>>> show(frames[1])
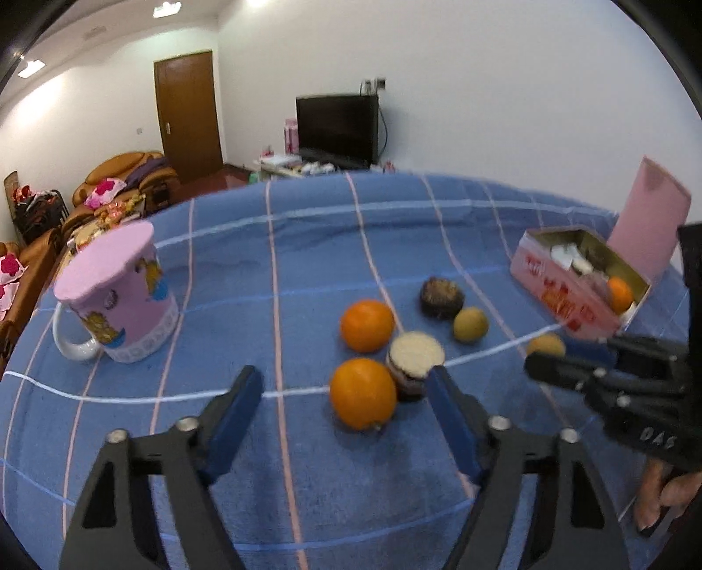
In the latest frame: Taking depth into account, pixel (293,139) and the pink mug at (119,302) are 86 in apart.
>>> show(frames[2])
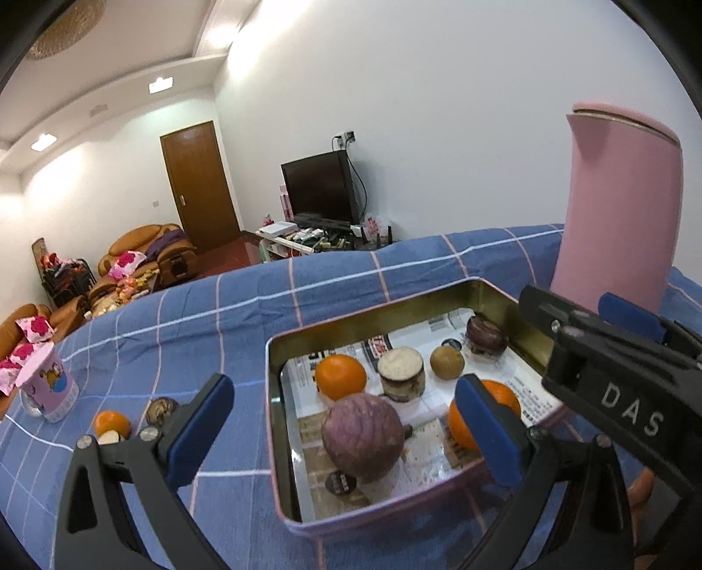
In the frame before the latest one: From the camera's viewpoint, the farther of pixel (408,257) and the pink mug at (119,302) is pixel (408,257).
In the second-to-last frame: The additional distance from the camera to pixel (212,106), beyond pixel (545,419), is 108 in.
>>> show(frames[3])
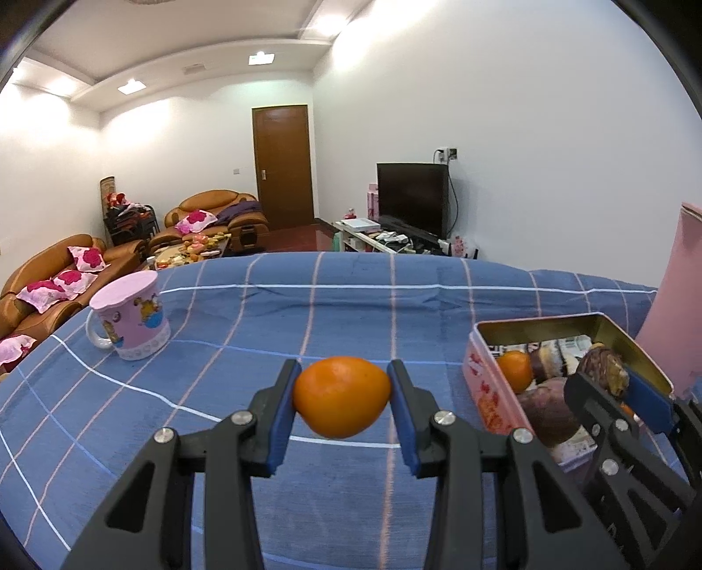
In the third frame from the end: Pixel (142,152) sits 93 in from the camera.
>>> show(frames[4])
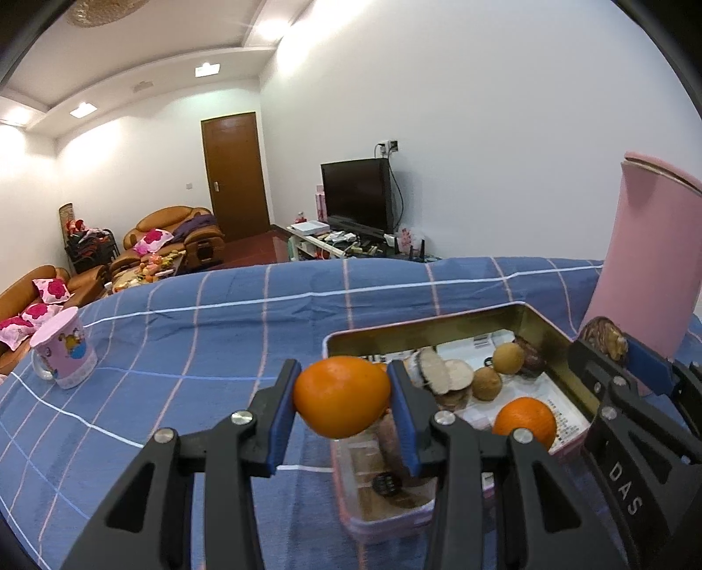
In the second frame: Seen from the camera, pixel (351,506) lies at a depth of 5 in.
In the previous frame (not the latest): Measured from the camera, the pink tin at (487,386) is 7 in away.
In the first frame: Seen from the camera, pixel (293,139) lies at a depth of 74 in.
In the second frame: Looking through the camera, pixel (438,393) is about 7 in away.
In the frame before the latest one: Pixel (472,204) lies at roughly 53 in from the camera.
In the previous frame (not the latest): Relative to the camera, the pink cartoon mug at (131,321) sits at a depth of 9 in.
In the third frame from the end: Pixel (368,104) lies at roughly 46 in from the camera.
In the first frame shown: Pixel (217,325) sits 8 in from the camera.
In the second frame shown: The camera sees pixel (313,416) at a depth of 7 in.
